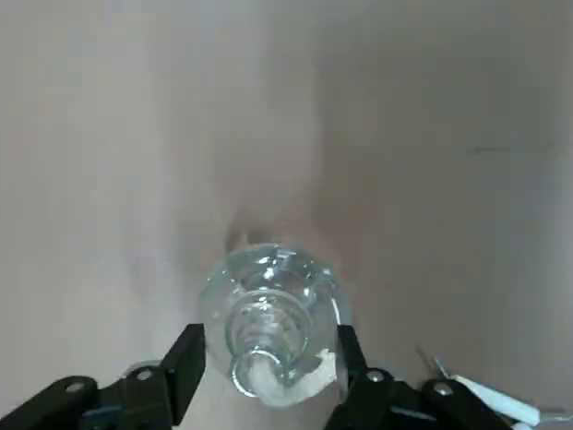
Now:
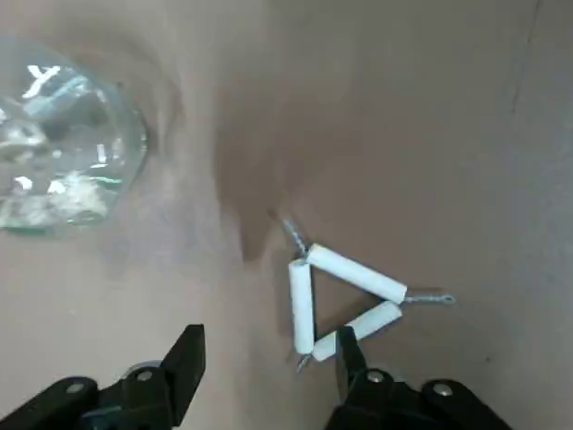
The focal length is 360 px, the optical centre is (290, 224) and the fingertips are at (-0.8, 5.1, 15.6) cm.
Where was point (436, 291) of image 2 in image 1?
[563, 411]
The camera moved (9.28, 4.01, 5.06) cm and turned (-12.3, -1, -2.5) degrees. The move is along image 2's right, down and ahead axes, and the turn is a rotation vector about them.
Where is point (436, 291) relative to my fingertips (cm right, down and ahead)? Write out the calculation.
Match in image 1: (563, 411)
Lens distortion: small
With the camera's turn undone = (563, 411) rotated by (12.3, 1, 2.5) degrees = (543, 334)
Parallax in x = 543 − 436 = 107 px
Pixels from centre = 543 − 290 = 253 px
Depth = (focal length × move right − pixels from centre × move ahead) / parallax = (360 × 9.28 − 253 × 5.06) / 107 = (3340.8 − 1280.18) / 107 = 2060.62 / 107 = 19.3 cm
Right of the camera = (x − centre x) × depth / focal length = (436 − 290) × 19.3 / 360 = 7.8 cm
Down from the camera = (y − centre y) × depth / focal length = (291 − 224) × 19.3 / 360 = 3.6 cm
Offset = (right, down, depth) − fingertips = (7.8, 3.6, 19.3) − (-0.8, 5.1, 15.6) = (8.6, -1.5, 3.7) cm
Would the fingertips close on that exact spot? no
